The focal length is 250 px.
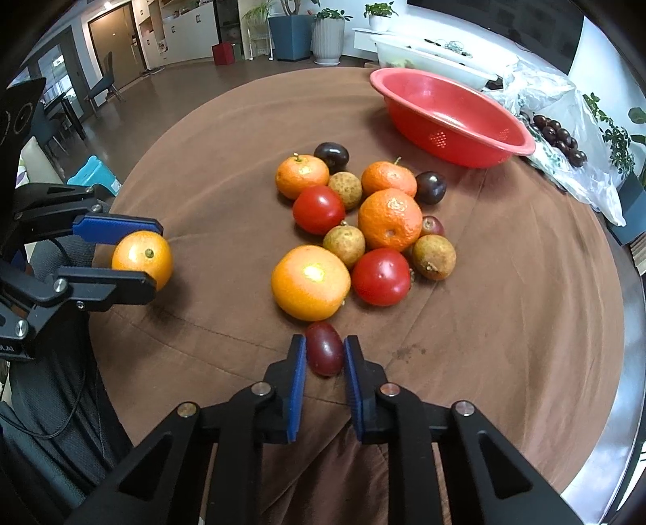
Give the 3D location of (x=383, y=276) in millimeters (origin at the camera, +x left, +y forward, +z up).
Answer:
(-30, 124, 2)

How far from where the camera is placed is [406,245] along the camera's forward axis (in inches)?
5.47

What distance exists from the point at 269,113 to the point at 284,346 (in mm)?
270

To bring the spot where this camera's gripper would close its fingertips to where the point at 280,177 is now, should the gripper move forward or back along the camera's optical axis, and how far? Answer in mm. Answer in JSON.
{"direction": "forward", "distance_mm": 30}

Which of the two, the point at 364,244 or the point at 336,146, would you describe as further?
the point at 336,146

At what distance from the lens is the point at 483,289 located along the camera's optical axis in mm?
146

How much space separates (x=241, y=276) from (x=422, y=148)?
20.7 centimetres

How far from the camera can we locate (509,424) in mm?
103

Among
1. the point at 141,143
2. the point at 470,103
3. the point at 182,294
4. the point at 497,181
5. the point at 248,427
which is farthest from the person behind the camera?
the point at 141,143

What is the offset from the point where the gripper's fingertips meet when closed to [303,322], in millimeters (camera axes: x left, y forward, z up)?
(13, 6, 13)

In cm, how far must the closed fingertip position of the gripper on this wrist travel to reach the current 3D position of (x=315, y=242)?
6.9

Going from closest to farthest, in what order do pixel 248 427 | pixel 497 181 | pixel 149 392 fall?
1. pixel 248 427
2. pixel 149 392
3. pixel 497 181

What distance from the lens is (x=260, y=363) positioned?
0.125 meters

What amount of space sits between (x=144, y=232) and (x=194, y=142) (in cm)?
18.8

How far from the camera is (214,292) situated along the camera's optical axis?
0.143 m

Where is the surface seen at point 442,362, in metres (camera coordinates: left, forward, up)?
(-0.068, 0.125, -0.047)

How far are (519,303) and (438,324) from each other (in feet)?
0.256

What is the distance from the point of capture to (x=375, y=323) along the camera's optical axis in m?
0.136

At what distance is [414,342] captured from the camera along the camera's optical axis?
13.0 cm

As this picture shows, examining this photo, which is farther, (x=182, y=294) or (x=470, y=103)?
(x=470, y=103)

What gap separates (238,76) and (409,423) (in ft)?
8.345

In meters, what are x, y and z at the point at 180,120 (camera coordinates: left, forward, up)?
(0.208, 0.258, 0.232)

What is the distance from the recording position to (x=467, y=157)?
180 millimetres

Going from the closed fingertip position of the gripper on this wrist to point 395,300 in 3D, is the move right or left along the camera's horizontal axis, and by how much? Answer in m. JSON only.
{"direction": "right", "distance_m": 0.037}

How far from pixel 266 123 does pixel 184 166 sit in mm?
103

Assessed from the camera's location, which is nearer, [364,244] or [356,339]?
[356,339]

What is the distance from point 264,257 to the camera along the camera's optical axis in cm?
15.4
